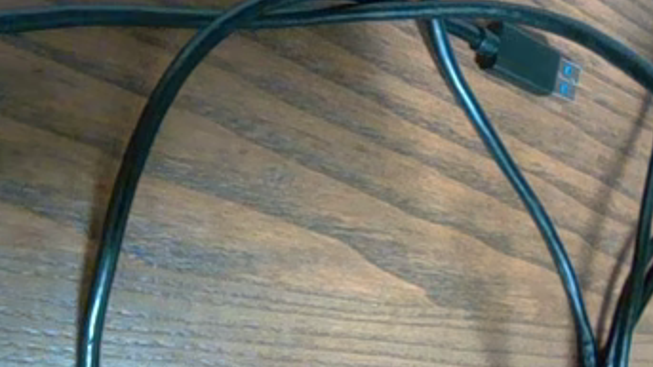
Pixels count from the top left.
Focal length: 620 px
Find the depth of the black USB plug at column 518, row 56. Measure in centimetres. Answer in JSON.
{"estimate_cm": 18.4}
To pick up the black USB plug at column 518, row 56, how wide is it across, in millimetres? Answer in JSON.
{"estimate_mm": 17}
